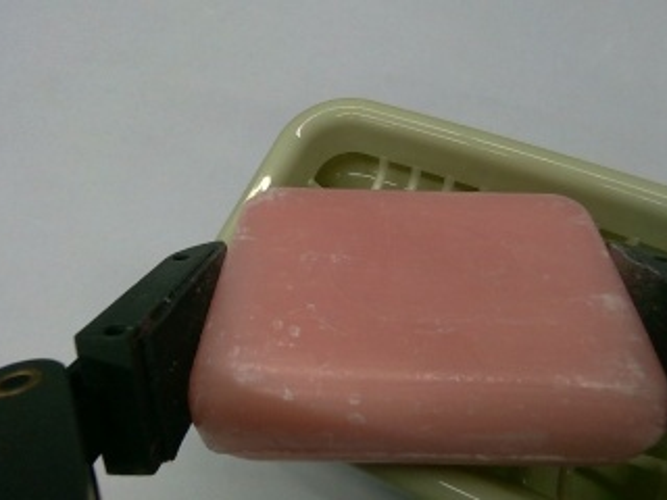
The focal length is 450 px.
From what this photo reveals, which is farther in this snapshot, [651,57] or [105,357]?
[651,57]

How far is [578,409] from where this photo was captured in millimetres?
60

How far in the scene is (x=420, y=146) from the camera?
0.120 metres

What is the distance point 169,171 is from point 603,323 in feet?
0.484

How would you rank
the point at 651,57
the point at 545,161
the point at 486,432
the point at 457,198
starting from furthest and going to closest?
the point at 651,57
the point at 545,161
the point at 457,198
the point at 486,432

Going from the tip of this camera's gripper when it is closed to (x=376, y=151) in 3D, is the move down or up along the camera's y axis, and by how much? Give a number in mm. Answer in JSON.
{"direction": "up", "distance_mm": 34}

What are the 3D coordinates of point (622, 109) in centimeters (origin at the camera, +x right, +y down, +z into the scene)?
(9.9, -4.8, 14.6)

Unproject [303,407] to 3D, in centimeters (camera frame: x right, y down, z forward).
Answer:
(-0.4, 2.2, 6.4)

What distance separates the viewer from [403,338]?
0.220 feet

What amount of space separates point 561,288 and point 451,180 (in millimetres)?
59

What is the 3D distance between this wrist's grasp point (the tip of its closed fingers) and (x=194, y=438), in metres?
0.075

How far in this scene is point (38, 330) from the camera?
151mm

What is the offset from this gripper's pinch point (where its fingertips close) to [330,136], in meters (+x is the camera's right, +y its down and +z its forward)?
(-0.020, -0.038, 0.016)

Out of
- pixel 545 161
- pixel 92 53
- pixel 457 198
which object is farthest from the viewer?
pixel 92 53

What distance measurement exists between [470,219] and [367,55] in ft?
0.380

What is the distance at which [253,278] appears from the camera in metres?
0.077

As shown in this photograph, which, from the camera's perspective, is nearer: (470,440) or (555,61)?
(470,440)

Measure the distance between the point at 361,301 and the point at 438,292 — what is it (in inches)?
0.49

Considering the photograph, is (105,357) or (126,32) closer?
(105,357)

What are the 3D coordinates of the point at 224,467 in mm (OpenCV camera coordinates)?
(-29, 59, 124)

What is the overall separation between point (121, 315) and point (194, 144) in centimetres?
11.3

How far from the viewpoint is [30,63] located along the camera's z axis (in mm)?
203

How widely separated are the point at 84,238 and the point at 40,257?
0.016m

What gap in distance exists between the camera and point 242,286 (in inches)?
3.00

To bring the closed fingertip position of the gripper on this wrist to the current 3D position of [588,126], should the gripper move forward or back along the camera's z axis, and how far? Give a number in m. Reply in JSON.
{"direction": "forward", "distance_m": 0.035}

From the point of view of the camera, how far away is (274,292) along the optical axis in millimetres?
74

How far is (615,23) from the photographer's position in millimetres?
160
